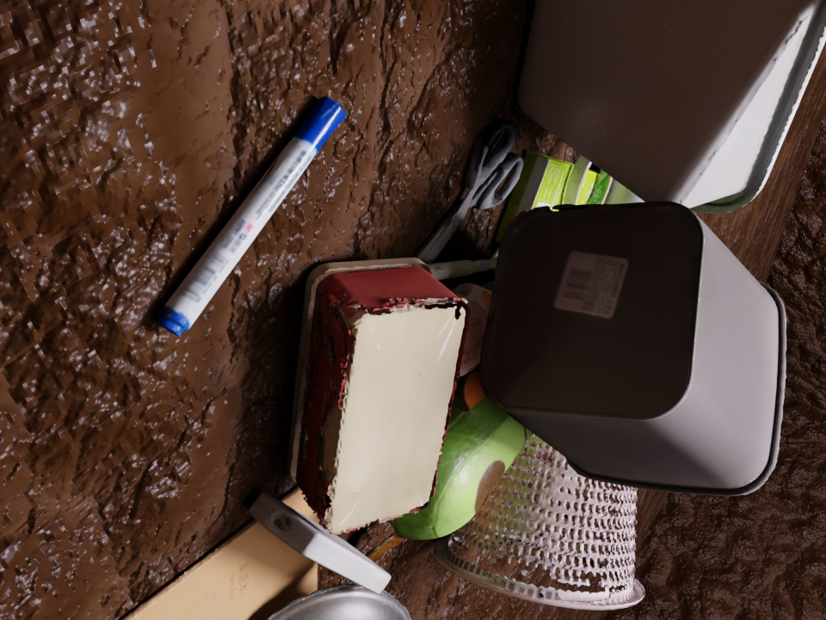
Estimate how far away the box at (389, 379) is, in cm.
50.7
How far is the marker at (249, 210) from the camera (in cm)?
40.4
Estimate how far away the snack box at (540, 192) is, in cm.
74.8
